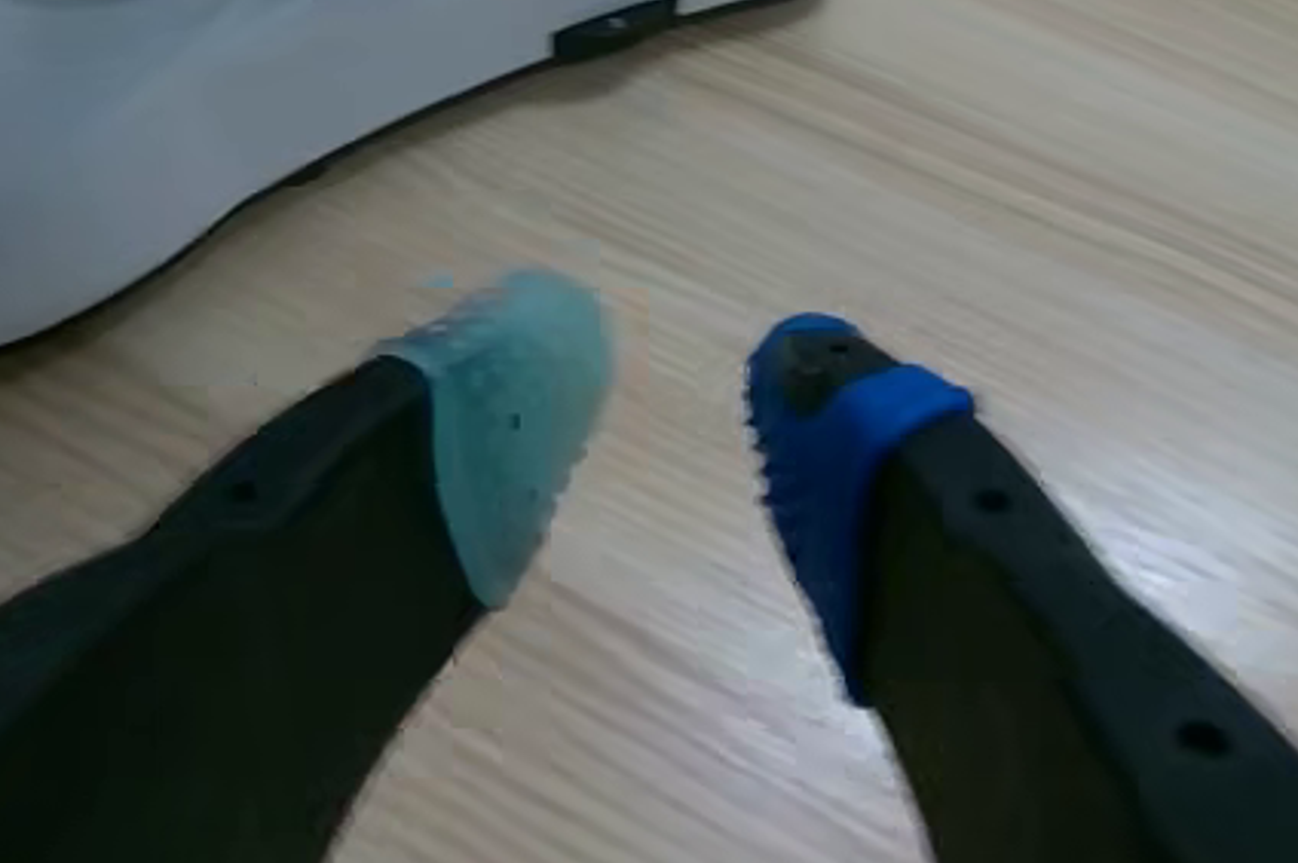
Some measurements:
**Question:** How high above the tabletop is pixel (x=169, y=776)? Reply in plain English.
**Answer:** Its height is 183 mm.

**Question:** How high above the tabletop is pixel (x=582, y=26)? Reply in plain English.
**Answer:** It's 19 mm up.

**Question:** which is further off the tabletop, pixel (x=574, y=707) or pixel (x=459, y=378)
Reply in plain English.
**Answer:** Pixel (x=459, y=378) is higher.

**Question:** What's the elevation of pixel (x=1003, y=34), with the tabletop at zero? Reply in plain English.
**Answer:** Its height is 0 mm.

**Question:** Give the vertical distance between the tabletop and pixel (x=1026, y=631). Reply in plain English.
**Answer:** Its height is 194 mm.

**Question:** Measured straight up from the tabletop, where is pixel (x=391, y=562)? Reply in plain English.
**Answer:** Its height is 168 mm.

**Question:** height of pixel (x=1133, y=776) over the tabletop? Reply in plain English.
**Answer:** Its height is 202 mm.

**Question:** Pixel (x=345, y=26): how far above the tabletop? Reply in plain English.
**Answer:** It's 50 mm up.

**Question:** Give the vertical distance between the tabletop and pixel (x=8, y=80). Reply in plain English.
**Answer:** Its height is 63 mm.

